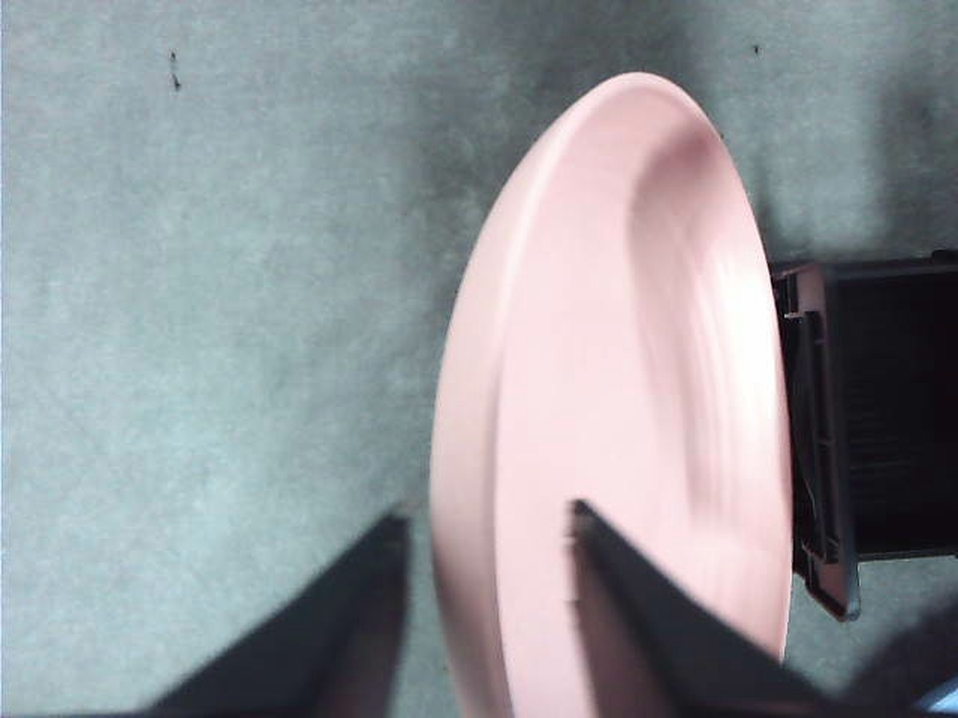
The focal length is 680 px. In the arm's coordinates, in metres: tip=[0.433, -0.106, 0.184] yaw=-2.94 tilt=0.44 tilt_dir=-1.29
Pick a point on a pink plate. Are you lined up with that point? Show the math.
Pink plate: at (629, 374)
Where the gripper would land: (496, 523)
Offset right in the image ≈ 0.039 m
Offset up in the image ≈ 0.032 m
Image right, in the arm's axes = (cos(yaw), sin(yaw)) = (cos(-2.94), sin(-2.94)) = (-0.980, -0.200)
Image up, in the arm's axes = (-sin(yaw), cos(yaw)) = (0.200, -0.980)
Move = offset right · image right + offset up · image up = 0.039 · (-0.980, -0.200) + 0.032 · (0.200, -0.980) = (-0.032, -0.039) m
Target = tip + move = (0.433, -0.106) + (-0.032, -0.039) = (0.401, -0.145) m
Length of the move = √((-0.032)² + (-0.039)²) = 0.050 m
Lined up (within 0.02 m)? 0.050 ≥ 0.02, so no
